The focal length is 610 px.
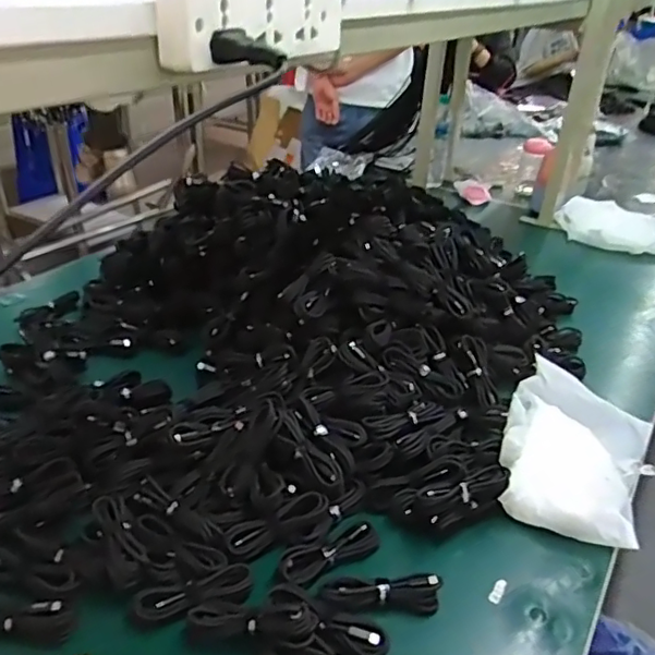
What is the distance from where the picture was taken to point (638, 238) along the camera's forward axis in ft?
4.48

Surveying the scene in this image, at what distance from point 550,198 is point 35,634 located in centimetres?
132.0

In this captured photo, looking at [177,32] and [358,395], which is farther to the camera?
[358,395]

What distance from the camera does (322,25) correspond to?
0.46m

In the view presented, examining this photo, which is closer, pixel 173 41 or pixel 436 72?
pixel 173 41

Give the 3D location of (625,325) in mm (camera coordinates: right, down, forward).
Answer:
(632, -4, 1306)

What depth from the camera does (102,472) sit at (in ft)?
2.17

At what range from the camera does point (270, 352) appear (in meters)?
0.81

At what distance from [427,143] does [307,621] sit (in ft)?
4.21

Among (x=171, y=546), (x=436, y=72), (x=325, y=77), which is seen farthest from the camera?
(x=325, y=77)

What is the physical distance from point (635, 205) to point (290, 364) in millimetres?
1273

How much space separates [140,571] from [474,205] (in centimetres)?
121.7

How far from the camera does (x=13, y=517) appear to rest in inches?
23.69

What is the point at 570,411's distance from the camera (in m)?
0.79

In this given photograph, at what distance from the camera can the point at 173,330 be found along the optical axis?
93.1 cm

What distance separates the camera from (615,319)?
4.373ft

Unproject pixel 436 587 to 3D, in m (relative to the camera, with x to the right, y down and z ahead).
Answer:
(0.100, 0.239, 0.558)

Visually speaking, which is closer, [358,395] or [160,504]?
[160,504]

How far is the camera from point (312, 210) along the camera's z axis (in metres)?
0.97

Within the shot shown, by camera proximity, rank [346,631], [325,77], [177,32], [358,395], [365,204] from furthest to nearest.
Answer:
[325,77] → [365,204] → [358,395] → [346,631] → [177,32]

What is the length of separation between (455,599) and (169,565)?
0.27 m

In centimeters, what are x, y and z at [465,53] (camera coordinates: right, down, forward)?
(32.6, -64.4, 146.5)

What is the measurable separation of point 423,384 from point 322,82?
1.52 m
